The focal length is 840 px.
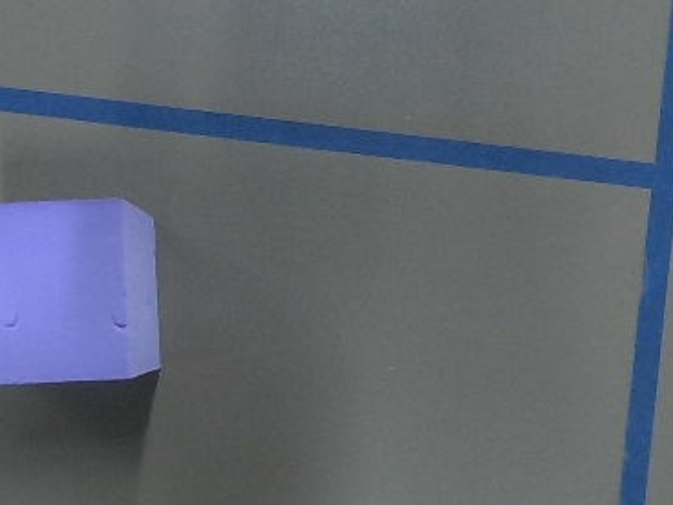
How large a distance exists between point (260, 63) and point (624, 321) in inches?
6.93

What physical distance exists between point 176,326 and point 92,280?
6.5 cm

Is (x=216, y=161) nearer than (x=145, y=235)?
No

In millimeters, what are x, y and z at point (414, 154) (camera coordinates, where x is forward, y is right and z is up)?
(341, 31, 39)

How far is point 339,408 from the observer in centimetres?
33.3

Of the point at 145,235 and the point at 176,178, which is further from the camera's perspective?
the point at 176,178

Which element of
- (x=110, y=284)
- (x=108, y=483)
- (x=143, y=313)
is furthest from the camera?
(x=108, y=483)

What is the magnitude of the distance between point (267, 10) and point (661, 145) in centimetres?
16.5

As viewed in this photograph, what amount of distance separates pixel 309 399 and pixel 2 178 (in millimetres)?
153

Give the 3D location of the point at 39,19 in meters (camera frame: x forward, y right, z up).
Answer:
(0.339, -0.122, 0.096)

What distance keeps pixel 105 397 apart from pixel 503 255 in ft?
0.550

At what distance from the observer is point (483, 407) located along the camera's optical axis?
0.335 m

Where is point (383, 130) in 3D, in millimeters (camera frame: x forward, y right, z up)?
(342, 18, 49)

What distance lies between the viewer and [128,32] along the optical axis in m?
0.340

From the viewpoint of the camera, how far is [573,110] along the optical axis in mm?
345

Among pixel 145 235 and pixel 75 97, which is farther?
pixel 75 97

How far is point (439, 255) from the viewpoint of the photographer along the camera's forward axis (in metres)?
0.339

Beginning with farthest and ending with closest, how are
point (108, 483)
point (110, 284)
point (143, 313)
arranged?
1. point (108, 483)
2. point (143, 313)
3. point (110, 284)

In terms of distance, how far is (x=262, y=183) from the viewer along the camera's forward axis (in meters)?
0.338

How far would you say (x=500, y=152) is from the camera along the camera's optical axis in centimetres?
34.2

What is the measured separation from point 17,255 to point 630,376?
23.4 centimetres

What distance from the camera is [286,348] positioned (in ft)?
1.095

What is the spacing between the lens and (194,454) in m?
0.329
